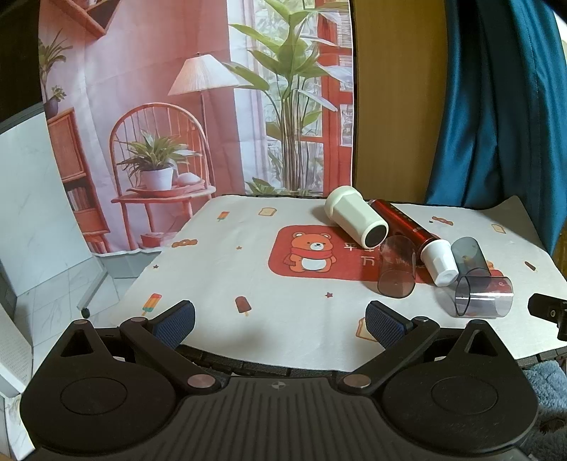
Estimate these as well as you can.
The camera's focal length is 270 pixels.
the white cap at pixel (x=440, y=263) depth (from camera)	398 millimeters
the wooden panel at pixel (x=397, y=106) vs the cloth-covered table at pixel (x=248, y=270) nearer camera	the cloth-covered table
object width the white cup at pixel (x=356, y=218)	74 millimeters
